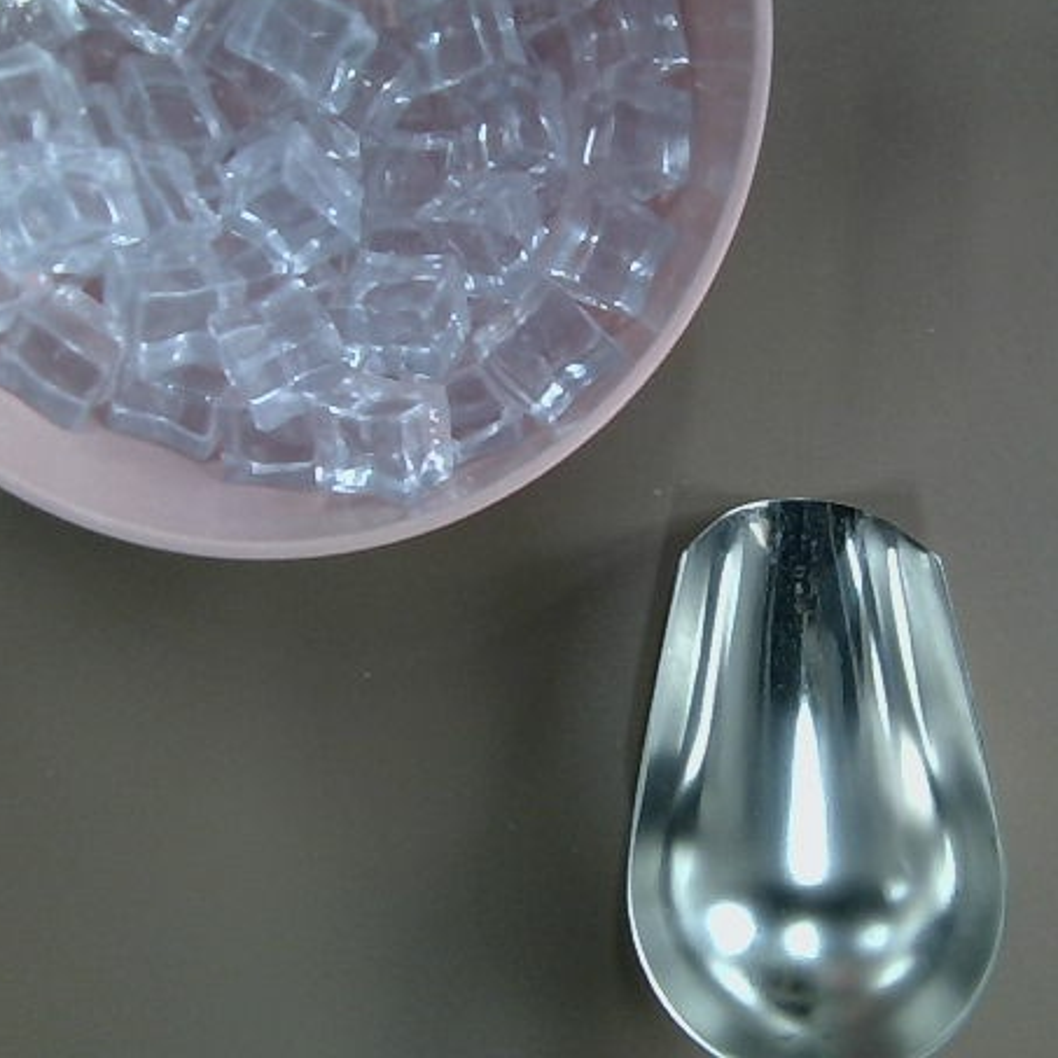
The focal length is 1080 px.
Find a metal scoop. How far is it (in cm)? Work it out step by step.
Pixel: (813, 884)
Edges: (641, 778), (986, 778)
Apparent size = 986 − 641 = 345 px
Real size ≈ 9.2 cm
Distance = focal length × real size ÷ apparent size = 1080 × 9.2 ÷ 345 = 28.8 cm
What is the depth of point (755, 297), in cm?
30.4
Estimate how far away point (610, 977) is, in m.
0.323
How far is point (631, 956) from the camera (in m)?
0.323
